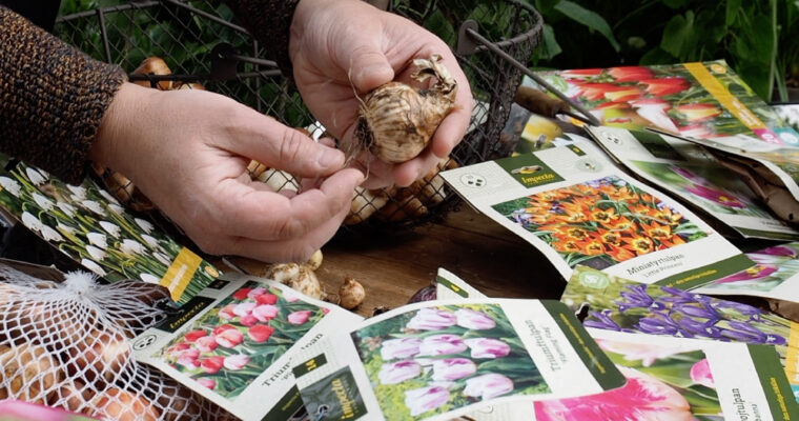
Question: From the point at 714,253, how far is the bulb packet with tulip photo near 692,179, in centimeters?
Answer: 6.9

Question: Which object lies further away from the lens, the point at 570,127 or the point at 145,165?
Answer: point at 570,127

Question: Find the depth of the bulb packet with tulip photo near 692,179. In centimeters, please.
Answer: 55.4

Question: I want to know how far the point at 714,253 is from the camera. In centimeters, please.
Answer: 49.4

